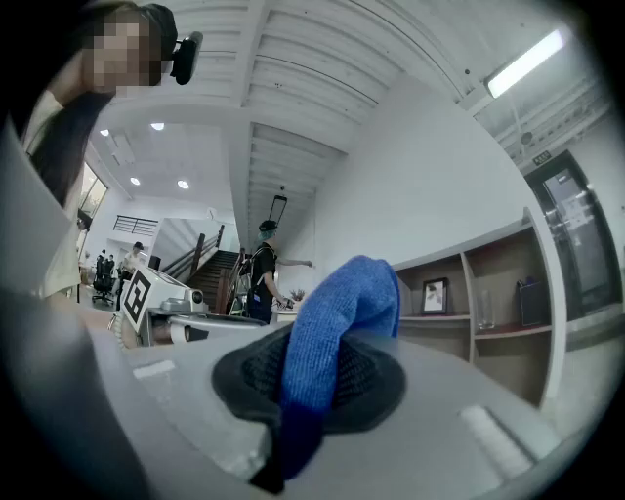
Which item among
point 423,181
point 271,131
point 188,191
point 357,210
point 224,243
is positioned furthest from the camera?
point 224,243

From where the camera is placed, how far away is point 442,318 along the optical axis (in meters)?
0.382

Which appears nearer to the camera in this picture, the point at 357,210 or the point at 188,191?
the point at 357,210

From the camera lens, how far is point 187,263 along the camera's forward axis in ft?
10.189

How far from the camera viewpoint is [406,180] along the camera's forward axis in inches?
31.44

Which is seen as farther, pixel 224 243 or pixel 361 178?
pixel 224 243

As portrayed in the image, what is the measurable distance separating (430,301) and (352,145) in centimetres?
174.8

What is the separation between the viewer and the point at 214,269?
3.928 metres

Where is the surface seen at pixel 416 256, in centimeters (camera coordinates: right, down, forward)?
(55.2, 4.1, 69.3)

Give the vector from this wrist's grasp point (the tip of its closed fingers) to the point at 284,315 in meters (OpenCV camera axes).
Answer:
(-0.270, 0.595, 1.225)

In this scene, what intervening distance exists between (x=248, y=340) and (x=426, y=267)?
72.1 centimetres

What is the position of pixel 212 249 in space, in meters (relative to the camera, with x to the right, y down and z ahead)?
(-3.513, 0.027, 4.537)

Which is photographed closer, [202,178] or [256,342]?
[256,342]

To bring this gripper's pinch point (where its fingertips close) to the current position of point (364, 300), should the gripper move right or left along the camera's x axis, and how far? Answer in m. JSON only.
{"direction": "right", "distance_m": 0.041}

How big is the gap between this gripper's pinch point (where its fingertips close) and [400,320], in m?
0.770

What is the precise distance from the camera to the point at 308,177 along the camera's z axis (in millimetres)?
2148

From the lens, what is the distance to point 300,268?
248.7cm

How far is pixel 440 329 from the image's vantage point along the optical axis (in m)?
0.464

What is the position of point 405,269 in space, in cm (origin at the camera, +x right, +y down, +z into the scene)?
(41.1, 9.0, 58.9)

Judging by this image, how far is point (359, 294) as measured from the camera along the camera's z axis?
88 millimetres

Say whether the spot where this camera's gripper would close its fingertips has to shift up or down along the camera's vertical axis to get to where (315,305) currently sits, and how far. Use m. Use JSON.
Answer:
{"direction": "up", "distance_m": 0.021}

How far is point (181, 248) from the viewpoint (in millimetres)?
2942

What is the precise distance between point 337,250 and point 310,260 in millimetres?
730

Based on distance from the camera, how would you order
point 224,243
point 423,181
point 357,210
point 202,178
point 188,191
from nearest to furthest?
point 423,181
point 357,210
point 202,178
point 188,191
point 224,243

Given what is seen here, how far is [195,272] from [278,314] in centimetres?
365.2

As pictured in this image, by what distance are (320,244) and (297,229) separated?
126.7 cm

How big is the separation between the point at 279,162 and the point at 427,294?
7.157ft
